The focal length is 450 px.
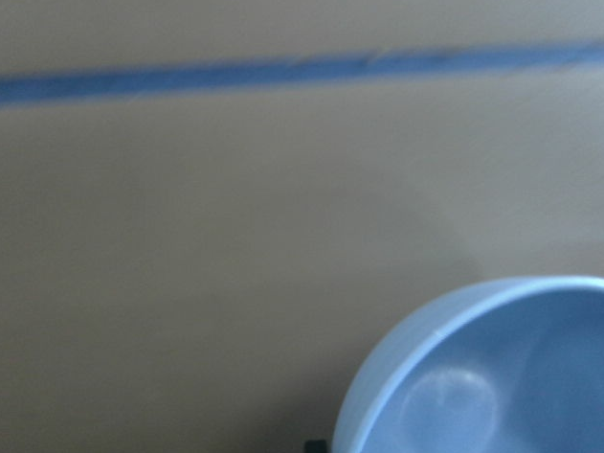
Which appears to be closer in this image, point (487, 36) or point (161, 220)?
point (161, 220)

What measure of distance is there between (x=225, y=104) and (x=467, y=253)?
129mm

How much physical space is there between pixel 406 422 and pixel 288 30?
17.4cm

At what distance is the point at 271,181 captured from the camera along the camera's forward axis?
0.19 m

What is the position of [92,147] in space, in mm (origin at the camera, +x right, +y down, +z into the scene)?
(-85, -32, 181)

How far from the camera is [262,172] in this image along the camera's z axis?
0.19 m

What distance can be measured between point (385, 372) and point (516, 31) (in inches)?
6.66

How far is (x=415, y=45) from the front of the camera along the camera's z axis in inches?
8.00

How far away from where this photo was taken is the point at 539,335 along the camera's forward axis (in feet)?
0.60

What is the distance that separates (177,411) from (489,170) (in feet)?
0.58

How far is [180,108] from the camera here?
0.613 ft

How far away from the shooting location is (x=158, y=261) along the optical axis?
18.6cm

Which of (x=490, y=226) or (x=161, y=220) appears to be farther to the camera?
(x=490, y=226)

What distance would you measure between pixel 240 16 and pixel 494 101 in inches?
4.81

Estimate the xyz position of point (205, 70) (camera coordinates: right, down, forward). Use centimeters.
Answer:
(-4.1, -6.6, 18.8)

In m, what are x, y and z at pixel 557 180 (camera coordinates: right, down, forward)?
(0.124, -0.022, 0.216)

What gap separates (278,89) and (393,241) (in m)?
0.09

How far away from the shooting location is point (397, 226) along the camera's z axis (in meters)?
0.20

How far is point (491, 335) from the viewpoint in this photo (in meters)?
0.18

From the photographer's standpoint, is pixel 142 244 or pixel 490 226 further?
pixel 490 226

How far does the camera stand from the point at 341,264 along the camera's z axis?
0.653 feet
